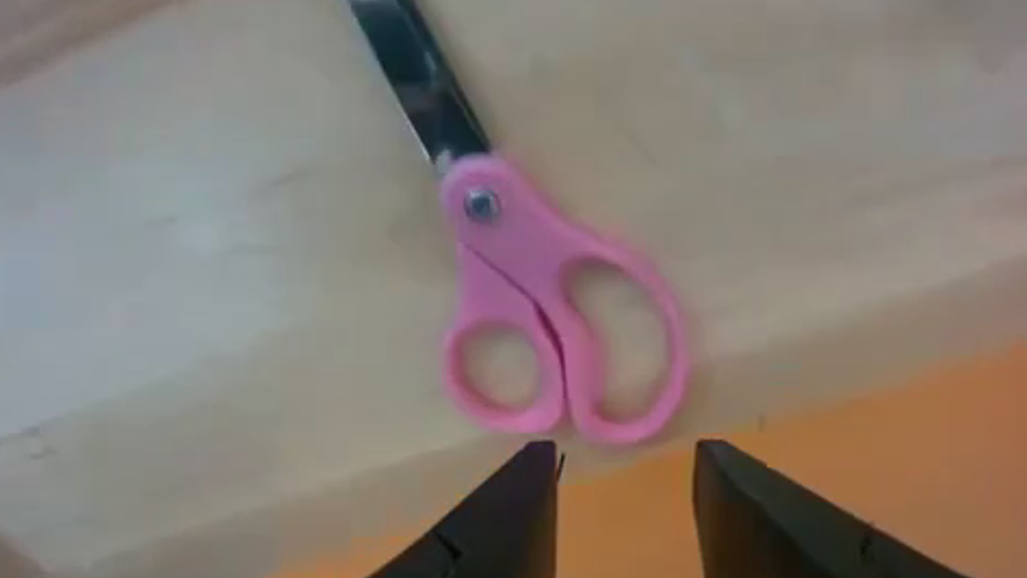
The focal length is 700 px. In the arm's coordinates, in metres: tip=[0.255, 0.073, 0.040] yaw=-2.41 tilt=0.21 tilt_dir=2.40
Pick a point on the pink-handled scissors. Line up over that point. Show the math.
Pink-handled scissors: at (523, 247)
Spot straight below the gripper: (606, 299)
Error right in the picture ≈ -0.018 m
Error up in the picture ≈ 0.014 m
Picture right, in the arm's axes = (cos(yaw), sin(yaw)) = (cos(-2.41), sin(-2.41)) = (-0.744, -0.668)
Picture up, in the arm's axes = (-sin(yaw), cos(yaw)) = (0.668, -0.744)
Move = error right × picture right + error up × picture up = -0.018 × (-0.744, -0.668) + 0.014 × (0.668, -0.744) = (0.023, 0.002) m
Target = tip + move = (0.255, 0.073) + (0.023, 0.002) = (0.278, 0.075) m
Length of the move = √(0.023² + 0.002²) = 0.023 m
Lined up before the move (within 0.02 m)? 0.023 ≥ 0.02, so no
